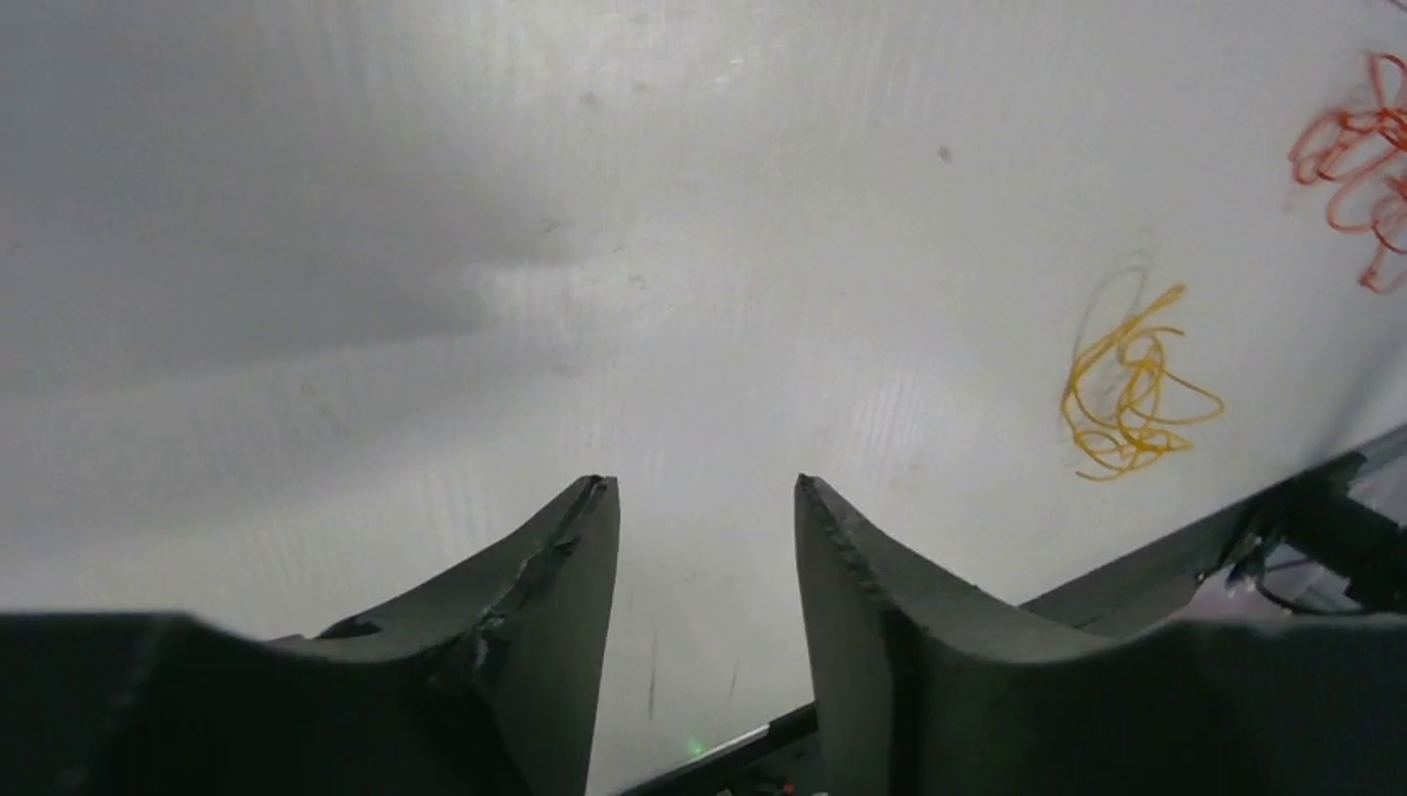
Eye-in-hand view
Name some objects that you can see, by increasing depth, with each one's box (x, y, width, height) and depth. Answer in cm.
1. red string: [1289, 53, 118, 241]; 34.7 cm
2. yellow string: [1062, 284, 162, 197]; 39.9 cm

